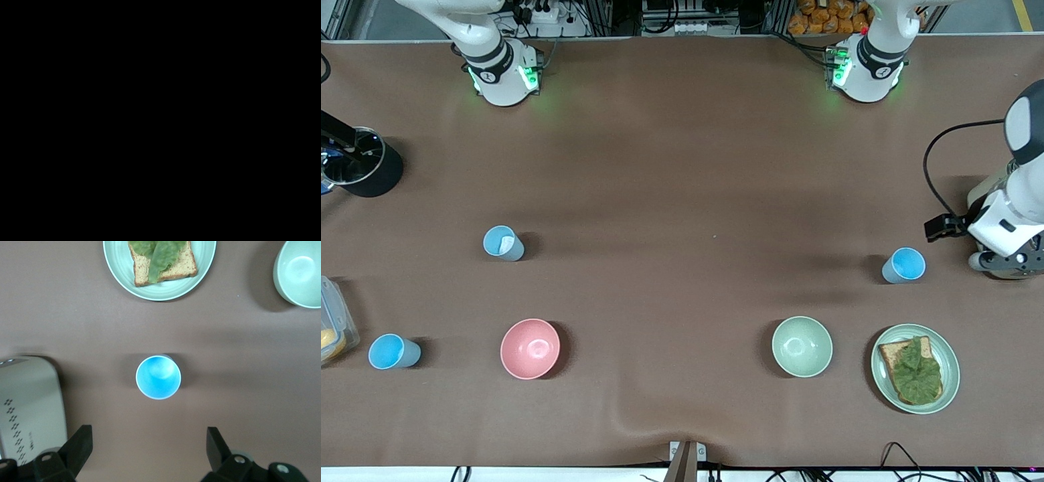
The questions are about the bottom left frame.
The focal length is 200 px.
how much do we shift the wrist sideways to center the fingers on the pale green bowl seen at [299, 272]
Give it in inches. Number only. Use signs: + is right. +10.2
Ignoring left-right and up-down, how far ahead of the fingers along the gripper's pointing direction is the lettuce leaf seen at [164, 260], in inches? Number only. 7.3
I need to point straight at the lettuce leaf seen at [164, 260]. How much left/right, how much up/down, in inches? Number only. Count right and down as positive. [+0.6, -8.8]
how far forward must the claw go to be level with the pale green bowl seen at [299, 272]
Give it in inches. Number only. 8.1
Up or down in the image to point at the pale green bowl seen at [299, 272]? up
